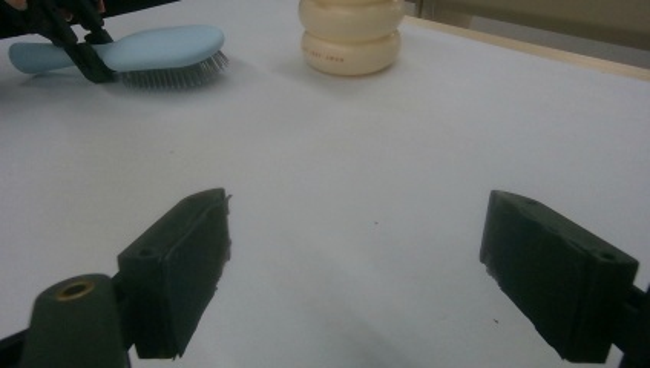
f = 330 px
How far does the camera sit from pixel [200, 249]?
About 76 millimetres.
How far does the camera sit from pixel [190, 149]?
About 249 millimetres.
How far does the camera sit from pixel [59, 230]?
About 193 millimetres.
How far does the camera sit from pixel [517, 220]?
About 84 millimetres.
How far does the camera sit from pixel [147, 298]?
About 63 millimetres.
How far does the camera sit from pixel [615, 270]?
About 64 millimetres.
